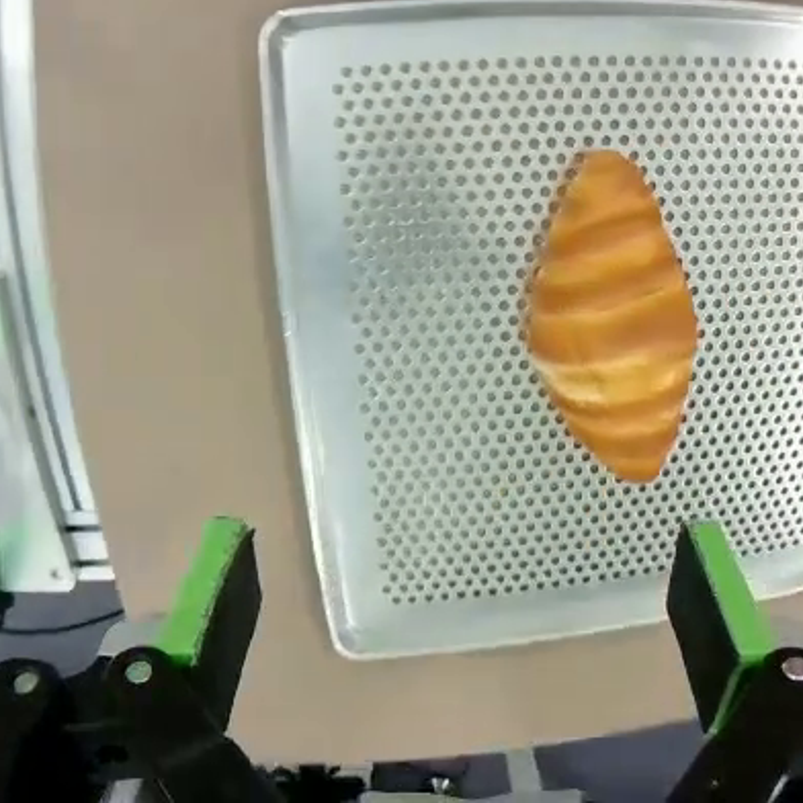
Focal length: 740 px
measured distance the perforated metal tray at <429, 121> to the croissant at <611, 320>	4.4 in
